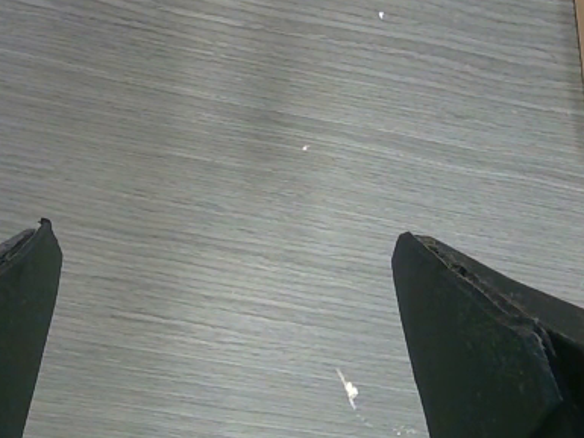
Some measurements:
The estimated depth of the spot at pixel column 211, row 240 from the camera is 0.29 m.
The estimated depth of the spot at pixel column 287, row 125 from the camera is 0.28 m.
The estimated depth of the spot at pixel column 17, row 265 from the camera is 0.11 m.
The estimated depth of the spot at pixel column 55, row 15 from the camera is 0.26 m.
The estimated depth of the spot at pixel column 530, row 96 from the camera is 0.30 m.
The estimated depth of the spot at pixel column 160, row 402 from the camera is 0.30 m.
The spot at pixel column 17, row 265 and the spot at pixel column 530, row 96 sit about 0.26 m from each other.
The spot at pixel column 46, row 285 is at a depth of 0.13 m.
